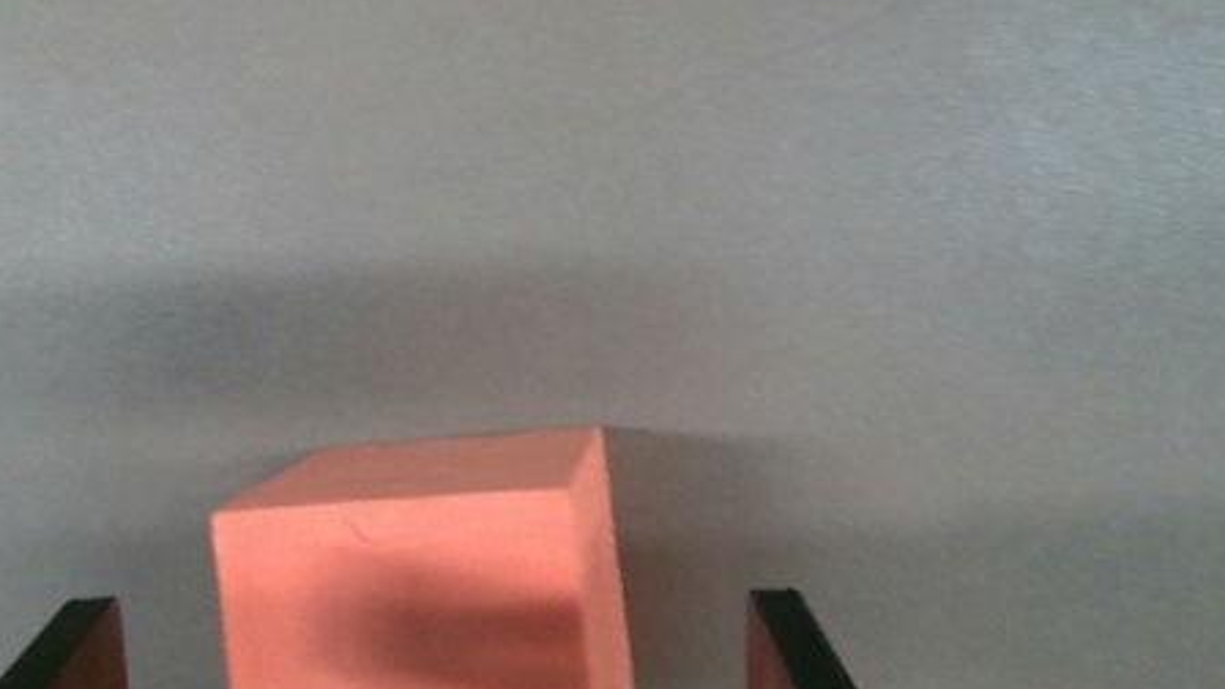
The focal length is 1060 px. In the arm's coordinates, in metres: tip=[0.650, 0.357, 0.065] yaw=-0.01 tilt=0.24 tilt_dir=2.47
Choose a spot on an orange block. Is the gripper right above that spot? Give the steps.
Orange block: at (427, 641)
Going straight down, the gripper lands at: (450, 595)
Offset right in the picture ~ -0.004 m
Offset up in the picture ~ -0.007 m
Picture right, in the arm's axes = (cos(yaw), sin(yaw)) = (cos(-0.01), sin(-0.01)) = (1.000, -0.010)
Picture up, in the arm's axes = (-sin(yaw), cos(yaw)) = (0.010, 1.000)
Move = offset right * picture right + offset up * picture up = -0.004 * (1.000, -0.010) + (-0.007) * (0.010, 1.000) = (-0.004, -0.007) m
New position = tip + move = (0.650, 0.357) + (-0.004, -0.007) = (0.646, 0.350) m
Length of the move = sqrt((-0.004)**2 + (-0.007)**2) = 0.008 m
Lined up (within 0.02 m)? 0.008 < 0.02, so yes
